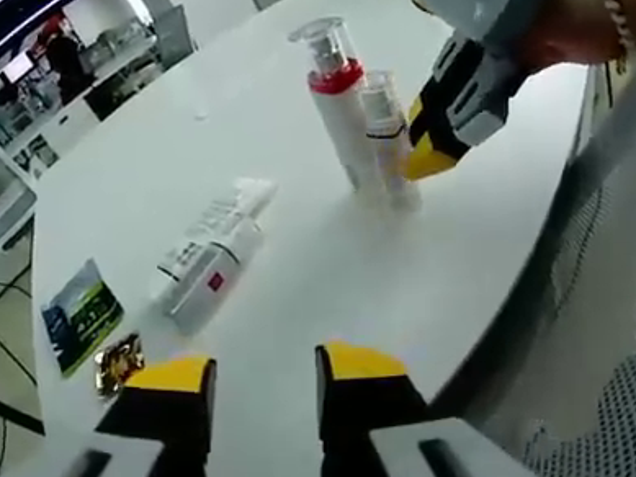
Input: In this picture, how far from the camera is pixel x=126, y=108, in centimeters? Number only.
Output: 90.2
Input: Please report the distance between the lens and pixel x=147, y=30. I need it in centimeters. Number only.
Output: 266.2
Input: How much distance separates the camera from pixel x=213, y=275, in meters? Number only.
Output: 0.307
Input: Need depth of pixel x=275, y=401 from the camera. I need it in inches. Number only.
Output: 9.3
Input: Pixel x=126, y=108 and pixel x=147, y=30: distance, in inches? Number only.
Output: 103.8
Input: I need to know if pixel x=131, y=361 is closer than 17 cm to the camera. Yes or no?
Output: No
